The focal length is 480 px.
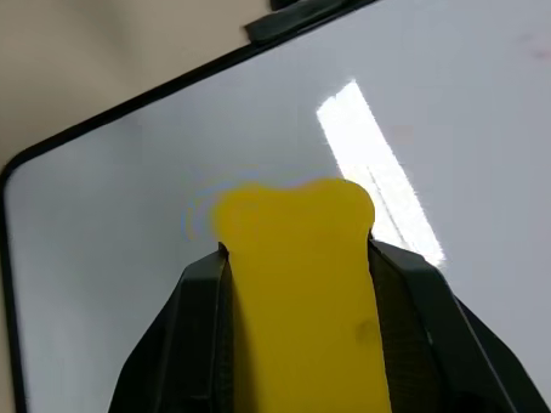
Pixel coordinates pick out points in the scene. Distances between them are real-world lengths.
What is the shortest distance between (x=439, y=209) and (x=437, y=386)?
0.070 meters

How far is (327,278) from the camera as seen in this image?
0.092 meters

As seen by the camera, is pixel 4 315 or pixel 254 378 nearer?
pixel 254 378

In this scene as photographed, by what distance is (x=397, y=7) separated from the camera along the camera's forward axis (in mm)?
144

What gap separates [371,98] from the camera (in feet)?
0.449

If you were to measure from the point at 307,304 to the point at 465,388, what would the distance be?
1.36 inches

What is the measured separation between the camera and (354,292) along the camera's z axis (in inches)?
3.58

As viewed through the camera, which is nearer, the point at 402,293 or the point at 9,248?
the point at 402,293

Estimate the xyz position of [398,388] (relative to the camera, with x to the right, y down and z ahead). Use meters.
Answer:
(0.020, 0.029, 0.077)

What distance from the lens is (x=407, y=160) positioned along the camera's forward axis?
0.427 ft

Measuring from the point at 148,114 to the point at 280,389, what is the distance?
9.9 centimetres

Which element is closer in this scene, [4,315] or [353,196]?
[353,196]

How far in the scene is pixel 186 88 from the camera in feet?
0.492

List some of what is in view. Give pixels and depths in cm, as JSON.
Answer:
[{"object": "eraser", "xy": [301, 333], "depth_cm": 8.7}]

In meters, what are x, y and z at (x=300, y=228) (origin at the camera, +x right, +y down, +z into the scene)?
(0.005, 0.005, 0.098)

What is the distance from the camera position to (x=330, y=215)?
9.8 centimetres

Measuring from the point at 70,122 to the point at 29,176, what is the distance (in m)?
0.023

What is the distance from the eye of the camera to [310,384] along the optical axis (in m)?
0.083
